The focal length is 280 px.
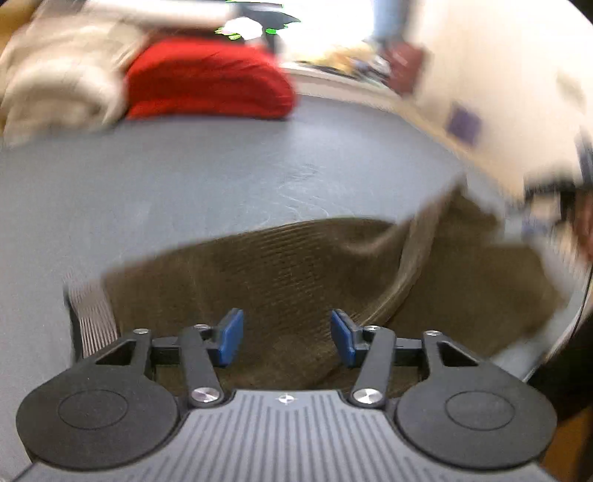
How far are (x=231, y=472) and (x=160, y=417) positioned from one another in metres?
0.022

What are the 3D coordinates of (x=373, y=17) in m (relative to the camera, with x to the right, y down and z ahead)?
(0.615, -1.711, 1.452)

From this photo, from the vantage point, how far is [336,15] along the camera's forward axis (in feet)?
4.645

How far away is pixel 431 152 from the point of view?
1.074m

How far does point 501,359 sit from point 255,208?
1.684ft

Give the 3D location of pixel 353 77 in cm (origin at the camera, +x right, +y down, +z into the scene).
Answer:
(40.2, -108.7, 149.0)

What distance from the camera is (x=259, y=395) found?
0.200 ft

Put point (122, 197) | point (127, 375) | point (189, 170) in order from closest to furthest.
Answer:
point (127, 375), point (122, 197), point (189, 170)

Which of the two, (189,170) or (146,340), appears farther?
(189,170)

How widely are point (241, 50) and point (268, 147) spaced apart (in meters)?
0.426

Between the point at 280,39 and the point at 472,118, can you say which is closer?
the point at 280,39

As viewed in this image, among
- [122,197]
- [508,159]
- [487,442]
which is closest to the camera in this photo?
[487,442]

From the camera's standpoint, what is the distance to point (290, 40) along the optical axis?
4.348ft

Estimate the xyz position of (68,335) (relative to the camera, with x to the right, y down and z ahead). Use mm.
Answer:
(-278, 108, 251)

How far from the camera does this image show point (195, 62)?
26.87 inches

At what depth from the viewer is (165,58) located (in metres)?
0.658

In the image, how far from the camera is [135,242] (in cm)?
39.3

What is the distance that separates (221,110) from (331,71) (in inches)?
38.74

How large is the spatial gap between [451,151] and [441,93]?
0.724 metres

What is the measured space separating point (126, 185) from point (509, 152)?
71.01 inches

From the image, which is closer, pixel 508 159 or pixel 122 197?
pixel 122 197

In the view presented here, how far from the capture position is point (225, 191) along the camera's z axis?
54.0cm

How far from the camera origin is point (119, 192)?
1.597ft
